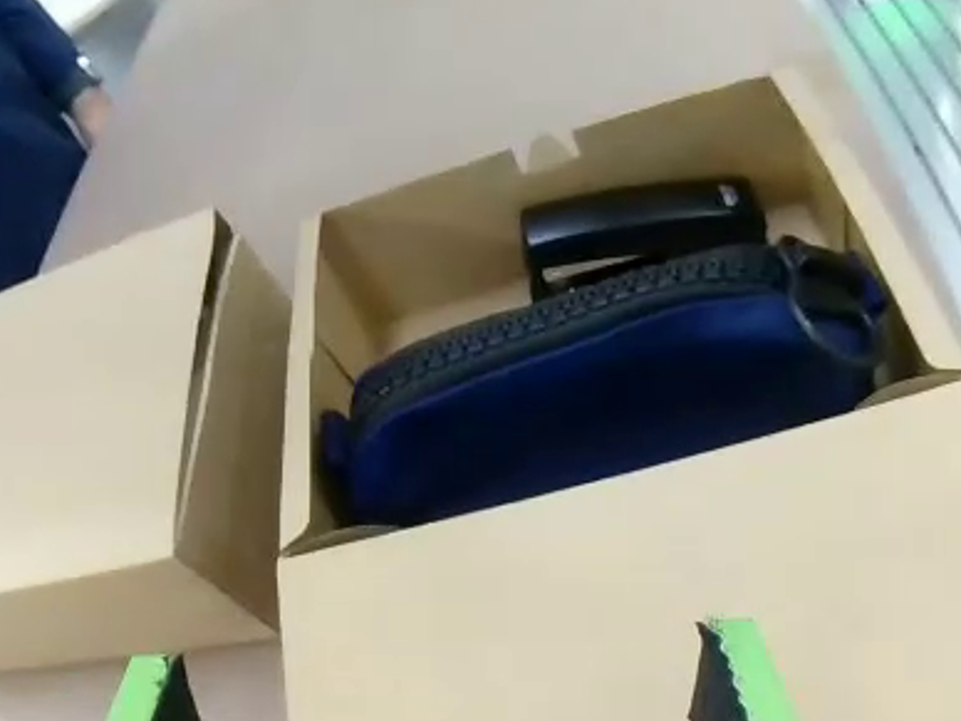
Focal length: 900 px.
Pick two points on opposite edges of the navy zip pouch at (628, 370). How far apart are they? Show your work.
Physical size ≈ 21.3 cm
Opposite edges: (319, 454), (884, 302)
Size in pixels = √((884 − 319)² + (454 − 302)²) = 585 px
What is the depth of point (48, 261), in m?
0.656
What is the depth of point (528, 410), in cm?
30.6
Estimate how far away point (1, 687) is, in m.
0.431
